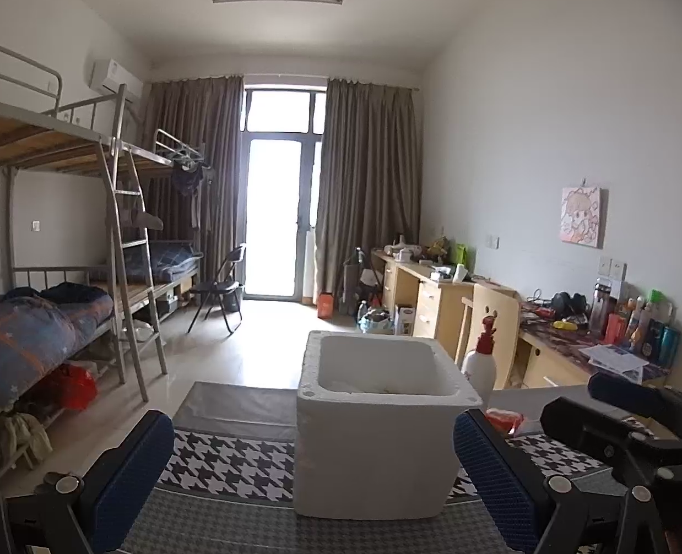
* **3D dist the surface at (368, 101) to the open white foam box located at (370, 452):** 411 cm
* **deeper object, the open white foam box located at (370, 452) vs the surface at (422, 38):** The surface at (422, 38)
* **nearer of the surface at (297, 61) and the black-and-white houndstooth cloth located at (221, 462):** The black-and-white houndstooth cloth located at (221, 462)
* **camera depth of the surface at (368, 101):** 368 cm
